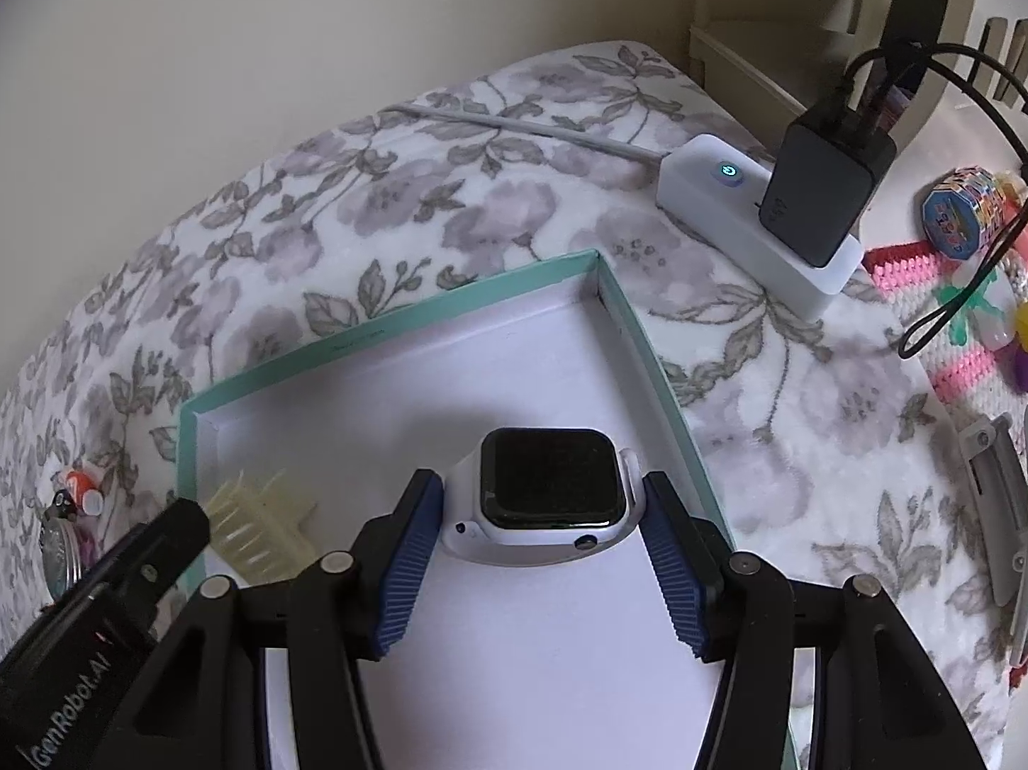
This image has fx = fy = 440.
Question: If the gripper were directly over the black charger but should be over the white smartwatch, which way should it shift to correct the error, left or right?
Answer: left

Question: If the white power strip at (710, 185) were shoved to the right across the picture, would it head toward the middle or the edge?
Answer: the edge

Question: If the box drawn around the white smartwatch is expanded until it covers the black charger too, which vertical edge of the box stays where it was, the right or left one?
Answer: left

Question: Working up from the photo's lower edge, would the white power strip be met sooner than the white smartwatch?
Answer: no

Question: Suppose the picture is rotated 270 degrees clockwise. Is the white power strip then in the top or bottom half?
Answer: top

Question: If the white power strip were perfectly sharp in this shot, would any blur on the black charger come from it being in front of the focus or behind the focus?
Answer: in front of the focus

